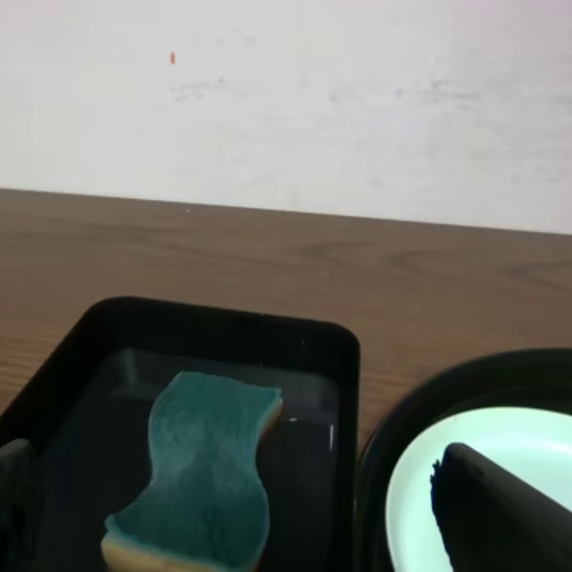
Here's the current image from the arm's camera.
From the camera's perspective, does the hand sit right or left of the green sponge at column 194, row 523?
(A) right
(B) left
A
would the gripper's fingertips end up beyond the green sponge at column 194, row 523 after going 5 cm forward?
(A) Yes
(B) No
B
